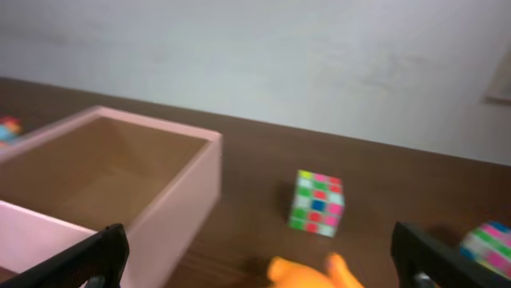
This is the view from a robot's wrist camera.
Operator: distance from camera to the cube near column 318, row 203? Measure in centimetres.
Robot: About 31.3cm.
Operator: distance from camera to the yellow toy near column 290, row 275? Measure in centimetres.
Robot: About 21.7cm.
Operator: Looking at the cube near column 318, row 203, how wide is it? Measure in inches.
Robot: 2.3in
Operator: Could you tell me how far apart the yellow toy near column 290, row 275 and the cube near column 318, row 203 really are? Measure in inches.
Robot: roughly 4.5in
